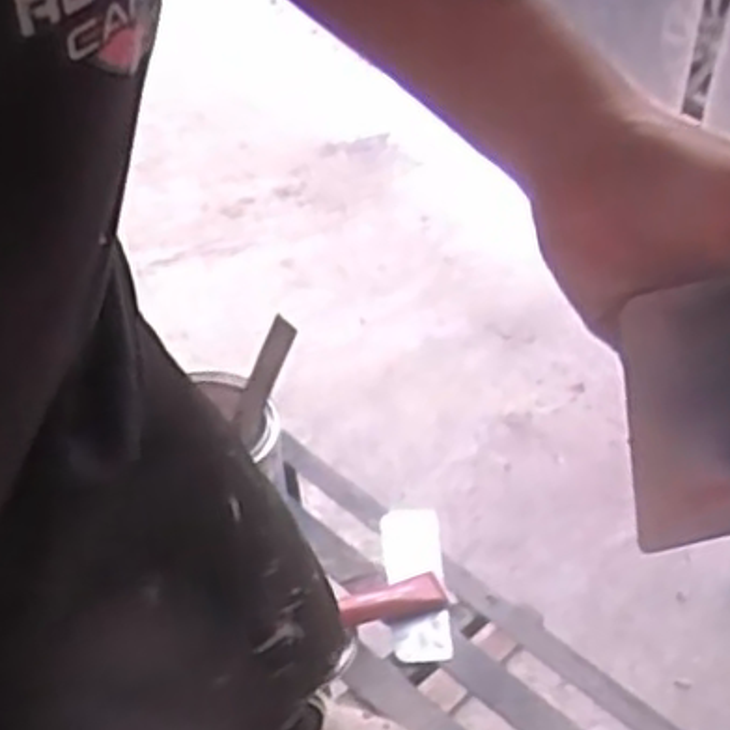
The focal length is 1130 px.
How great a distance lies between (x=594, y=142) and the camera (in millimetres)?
417

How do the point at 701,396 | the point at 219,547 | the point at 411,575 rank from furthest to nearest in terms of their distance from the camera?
the point at 411,575, the point at 219,547, the point at 701,396

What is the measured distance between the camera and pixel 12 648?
47.1 centimetres

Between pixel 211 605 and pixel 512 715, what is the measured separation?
0.682 m

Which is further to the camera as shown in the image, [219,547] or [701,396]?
[219,547]

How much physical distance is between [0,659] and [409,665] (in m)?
0.874

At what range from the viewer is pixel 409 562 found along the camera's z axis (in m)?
1.384

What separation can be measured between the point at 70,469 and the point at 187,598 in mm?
158

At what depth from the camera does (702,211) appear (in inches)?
15.68

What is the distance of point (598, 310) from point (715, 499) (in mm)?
88

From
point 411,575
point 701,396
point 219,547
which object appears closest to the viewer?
point 701,396

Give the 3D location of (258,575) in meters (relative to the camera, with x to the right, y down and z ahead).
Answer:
(-0.062, 0.123, 0.651)

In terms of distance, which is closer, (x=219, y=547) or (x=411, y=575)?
(x=219, y=547)

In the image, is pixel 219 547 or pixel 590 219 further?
pixel 219 547

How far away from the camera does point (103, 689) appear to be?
1.790 feet

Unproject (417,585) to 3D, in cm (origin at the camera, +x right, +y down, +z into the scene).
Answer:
(6.3, 26.9, 135.4)

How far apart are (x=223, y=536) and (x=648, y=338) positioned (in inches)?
11.88

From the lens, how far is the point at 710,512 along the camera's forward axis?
369 mm

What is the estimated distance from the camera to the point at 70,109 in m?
0.281

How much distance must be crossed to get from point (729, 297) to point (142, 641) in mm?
349

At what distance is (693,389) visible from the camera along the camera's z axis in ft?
1.280

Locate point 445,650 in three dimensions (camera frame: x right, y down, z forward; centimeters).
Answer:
(9.3, 33.3, 128.5)

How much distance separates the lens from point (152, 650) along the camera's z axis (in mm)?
589
